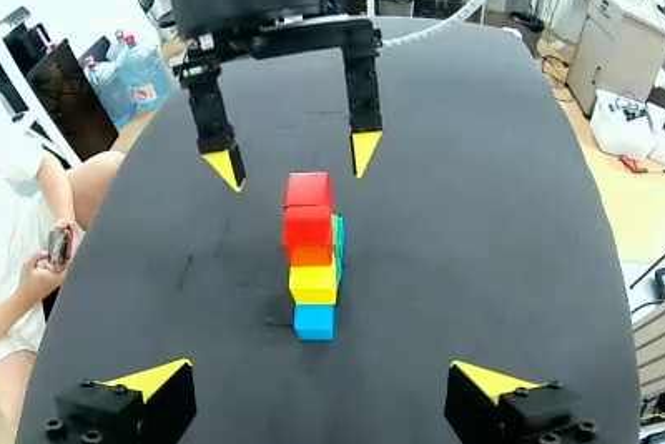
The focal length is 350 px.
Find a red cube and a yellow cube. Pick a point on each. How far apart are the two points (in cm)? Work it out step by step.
Red cube: pixel (308, 223), depth ≈ 22.9 cm
Yellow cube: pixel (311, 285), depth ≈ 23.7 cm
Gap in the image plane ≈ 4.2 cm
Depth gap = 23.7 - 22.9 = 0.8 cm
Distance = sqrt(gap in the image plane^2 + depth gap^2) = sqrt(4.2^2 + 0.8^2) = 4.3 cm
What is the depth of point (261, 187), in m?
0.408
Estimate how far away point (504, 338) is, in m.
0.282
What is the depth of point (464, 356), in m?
0.279
